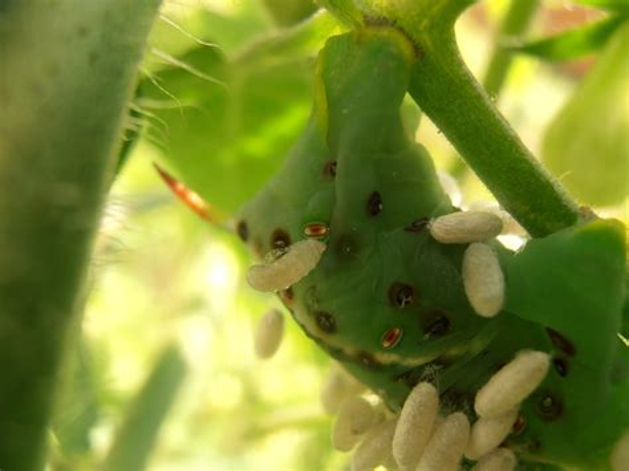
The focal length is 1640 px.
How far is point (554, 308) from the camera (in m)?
0.073
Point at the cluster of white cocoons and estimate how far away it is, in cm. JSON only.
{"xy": [475, 256], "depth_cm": 7.5}
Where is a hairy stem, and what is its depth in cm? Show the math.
Location: (486, 137)
Endpoints: (419, 44), (558, 230)
Apparent span = sqrt((558 - 419)^2 + (230 - 44)^2) = 232 px
Actual span ≈ 1.0 cm
Distance = focal length * actual span / apparent span = 1640 * 1.0 / 232 = 7.1 cm
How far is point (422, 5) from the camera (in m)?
0.072
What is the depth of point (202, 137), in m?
0.107
